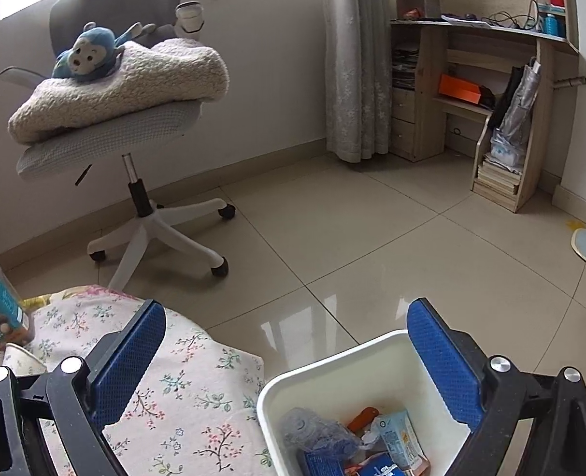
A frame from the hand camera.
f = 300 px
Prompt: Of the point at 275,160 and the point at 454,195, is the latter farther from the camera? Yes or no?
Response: no

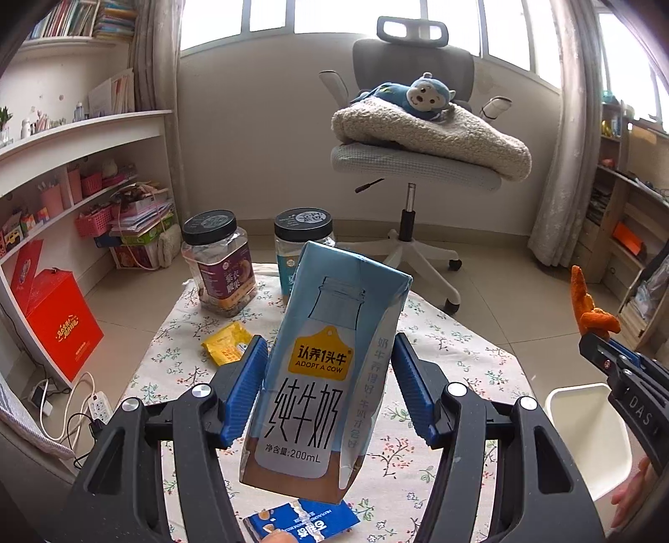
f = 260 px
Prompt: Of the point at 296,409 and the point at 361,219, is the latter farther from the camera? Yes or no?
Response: yes

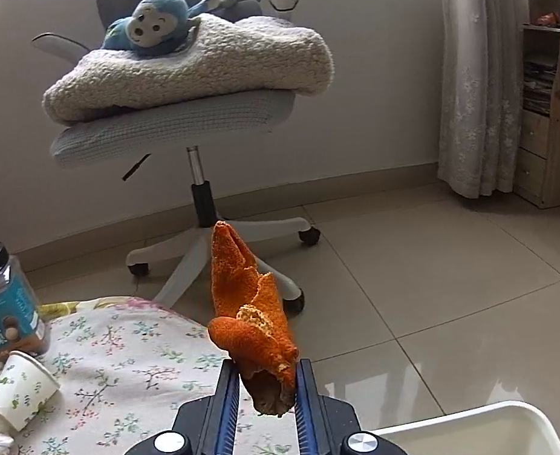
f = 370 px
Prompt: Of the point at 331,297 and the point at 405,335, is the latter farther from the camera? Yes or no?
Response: no

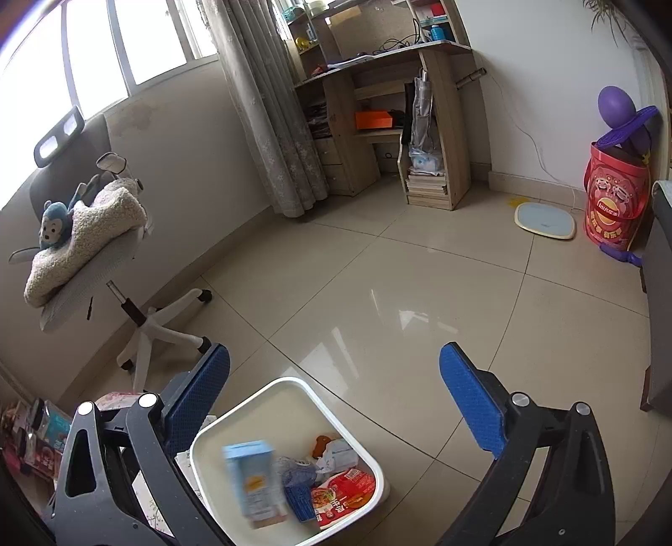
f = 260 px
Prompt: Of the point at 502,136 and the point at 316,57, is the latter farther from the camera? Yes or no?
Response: yes

